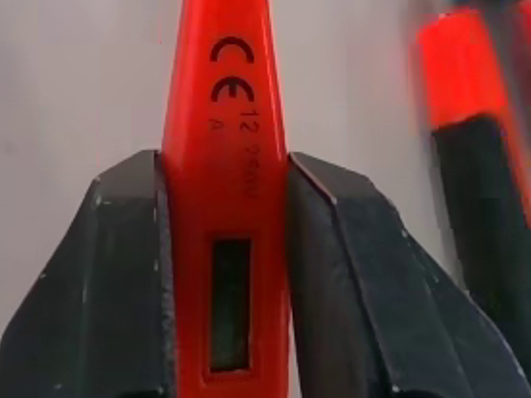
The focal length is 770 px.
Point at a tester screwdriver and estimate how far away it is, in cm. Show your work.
Position in the image: (224, 175)
Edges: (164, 128), (283, 128)
Apparent span = 283 - 164 = 119 px
Actual span ≈ 1.4 cm
Depth = focal length * actual span / apparent span = 770 * 1.4 / 119 = 9.1 cm
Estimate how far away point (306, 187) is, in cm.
8.7
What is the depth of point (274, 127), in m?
0.092
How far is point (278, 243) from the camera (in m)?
0.092
